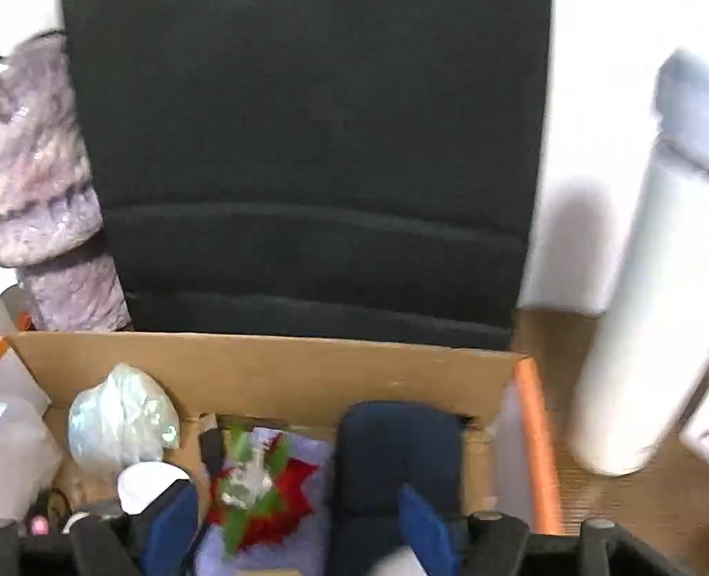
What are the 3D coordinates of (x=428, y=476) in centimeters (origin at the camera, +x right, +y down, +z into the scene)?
(3.7, 9.0, 23.8)

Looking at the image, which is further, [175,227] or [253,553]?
[175,227]

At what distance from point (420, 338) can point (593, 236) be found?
177 millimetres

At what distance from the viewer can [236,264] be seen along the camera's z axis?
0.306m

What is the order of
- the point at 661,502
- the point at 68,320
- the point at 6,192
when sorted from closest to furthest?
the point at 661,502 → the point at 6,192 → the point at 68,320

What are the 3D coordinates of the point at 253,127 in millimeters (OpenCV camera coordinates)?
(-50, -83, 255)

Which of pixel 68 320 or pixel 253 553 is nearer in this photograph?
pixel 253 553

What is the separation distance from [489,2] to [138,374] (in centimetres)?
26.1

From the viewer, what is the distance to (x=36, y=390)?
0.311 metres

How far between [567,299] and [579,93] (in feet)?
0.557

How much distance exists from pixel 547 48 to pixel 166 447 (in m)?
0.292

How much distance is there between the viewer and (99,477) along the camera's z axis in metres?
0.261

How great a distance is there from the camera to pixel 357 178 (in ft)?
0.853

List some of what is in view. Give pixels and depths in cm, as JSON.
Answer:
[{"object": "orange-edged cardboard box", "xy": [262, 359], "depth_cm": 27.9}, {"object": "white flask", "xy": [662, 309], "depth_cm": 21.2}, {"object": "dark blue pouch", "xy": [395, 444], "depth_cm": 25.3}, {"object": "black paper bag", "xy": [306, 106], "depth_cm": 24.4}, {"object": "pale green crinkled packet", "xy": [124, 418], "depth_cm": 25.1}]

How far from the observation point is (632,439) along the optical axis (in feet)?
0.837

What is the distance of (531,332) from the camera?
15.13 inches

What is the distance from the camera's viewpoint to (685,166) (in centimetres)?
17.9

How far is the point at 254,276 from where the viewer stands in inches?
12.17
